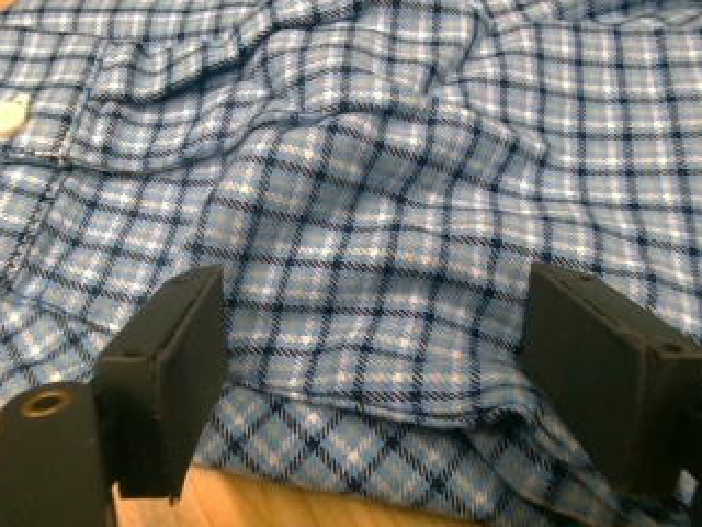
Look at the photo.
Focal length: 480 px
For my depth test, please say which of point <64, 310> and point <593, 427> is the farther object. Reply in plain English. Of point <64, 310> and point <593, 427>, the one farther from the camera is point <64, 310>.
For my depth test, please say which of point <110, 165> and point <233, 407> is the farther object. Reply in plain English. Of point <110, 165> and point <233, 407>, the one farther from the camera is point <110, 165>.
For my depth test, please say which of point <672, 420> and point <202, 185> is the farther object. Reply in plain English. Of point <672, 420> and point <202, 185>, the one farther from the camera is point <202, 185>.
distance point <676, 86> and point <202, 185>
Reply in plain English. The distance from point <676, 86> to point <202, 185> is 15.9 cm.
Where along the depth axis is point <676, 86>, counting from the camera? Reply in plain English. The camera sees point <676, 86> at a depth of 16.1 cm.
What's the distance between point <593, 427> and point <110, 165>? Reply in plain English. From point <593, 427> to point <110, 165> it is 15.0 cm.
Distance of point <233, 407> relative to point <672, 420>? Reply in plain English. The straight-line distance between point <672, 420> and point <233, 407> is 7.9 cm.
